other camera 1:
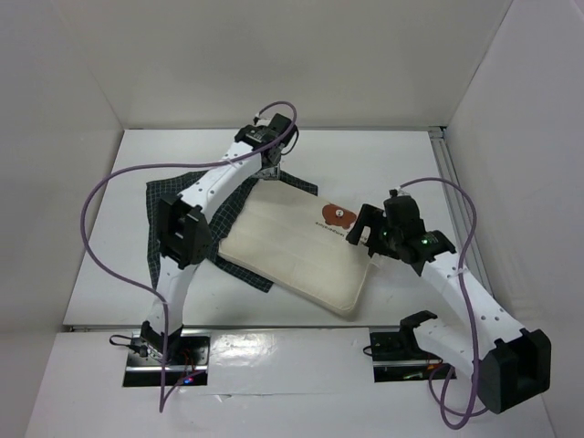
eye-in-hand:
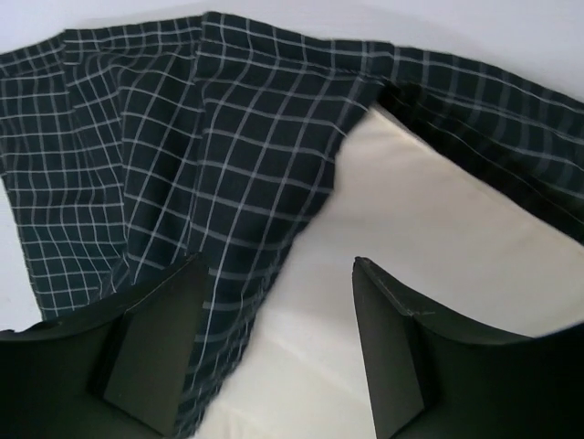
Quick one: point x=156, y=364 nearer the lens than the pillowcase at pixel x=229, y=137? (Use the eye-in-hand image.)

yes

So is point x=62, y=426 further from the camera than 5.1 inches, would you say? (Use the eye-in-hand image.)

no

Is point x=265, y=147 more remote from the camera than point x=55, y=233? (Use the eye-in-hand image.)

no

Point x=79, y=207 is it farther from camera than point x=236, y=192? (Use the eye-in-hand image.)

yes

